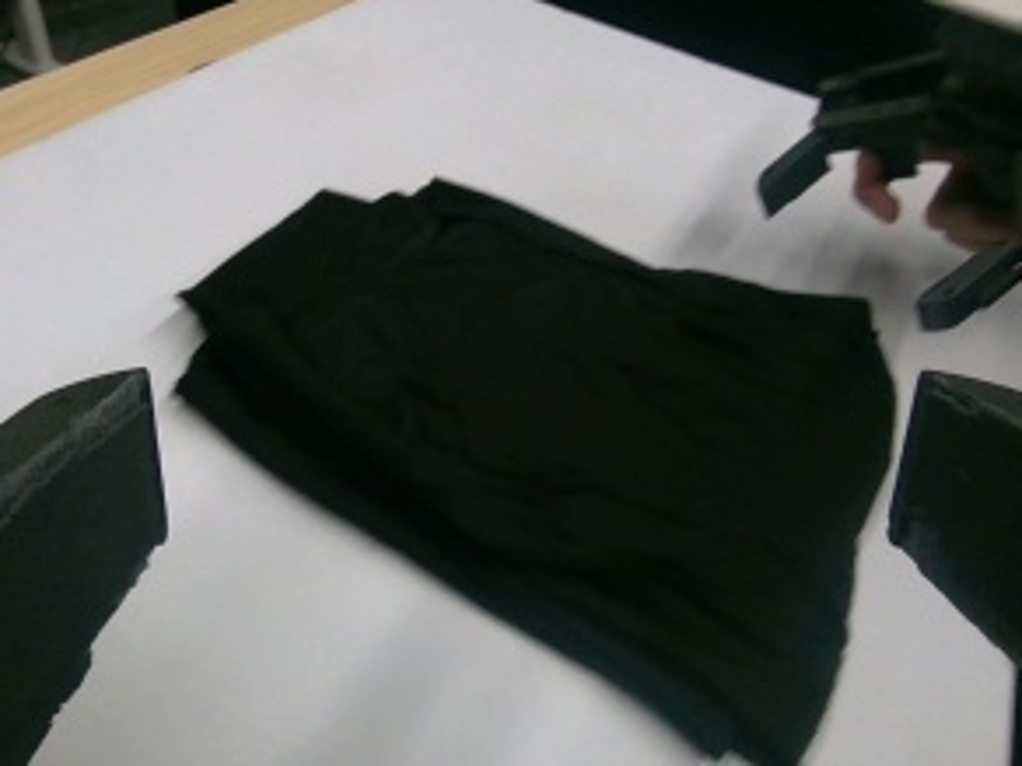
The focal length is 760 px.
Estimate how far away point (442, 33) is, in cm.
57.1
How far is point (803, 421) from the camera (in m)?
0.322
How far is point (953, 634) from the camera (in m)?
0.271
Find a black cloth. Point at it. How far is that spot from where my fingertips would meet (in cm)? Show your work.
Where the fingertips would meet: at (523, 397), depth ≈ 11.4 cm
Black cloth: at (589, 424), depth ≈ 30.8 cm
Ahead = object depth - fingertip depth = 30.8 - 11.4 = 19.4 cm
Right of the fingertips ≈ 4.3 cm
Down from the fingertips ≈ 2.4 cm
Distance = sqrt(ahead^2 + right^2 + down^2) = sqrt(19.4^2 + 4.3^2 + 2.4^2) = 20.0 cm
